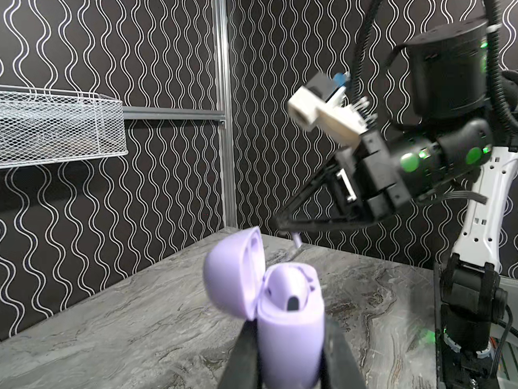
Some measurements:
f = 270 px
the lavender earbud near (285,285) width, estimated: 1.4 cm
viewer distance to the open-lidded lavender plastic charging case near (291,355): 7.2 cm
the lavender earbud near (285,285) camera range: 8.0 cm
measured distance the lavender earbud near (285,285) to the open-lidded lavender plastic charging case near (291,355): 1.7 cm
